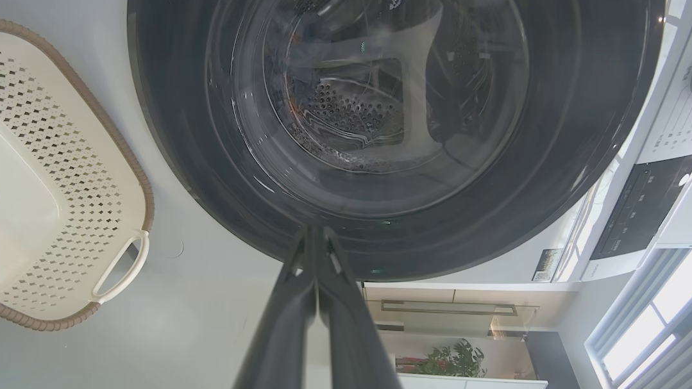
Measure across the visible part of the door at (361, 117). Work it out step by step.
True span ≈ 46.3 cm
Endpoints: (145, 117), (636, 117)
Span in the image = 636 - 145 = 491 px
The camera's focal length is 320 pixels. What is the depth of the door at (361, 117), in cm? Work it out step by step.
Distance from the camera = focal length × true span / span in the image = 320 × 46.3 / 491 = 30.2 cm
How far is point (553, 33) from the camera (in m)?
0.268
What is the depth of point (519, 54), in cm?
29.4
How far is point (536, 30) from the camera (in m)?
0.277
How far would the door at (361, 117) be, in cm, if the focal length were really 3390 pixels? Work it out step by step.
Distance from the camera = focal length × true span / span in the image = 3390 × 46.3 / 491 = 319.7 cm
